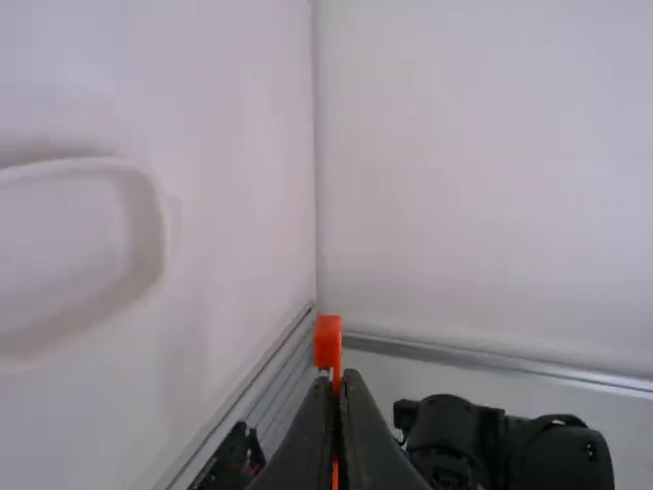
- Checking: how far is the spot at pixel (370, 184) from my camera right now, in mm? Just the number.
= 905
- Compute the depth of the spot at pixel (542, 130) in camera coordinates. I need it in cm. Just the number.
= 77
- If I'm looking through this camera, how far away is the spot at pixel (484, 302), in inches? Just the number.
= 36
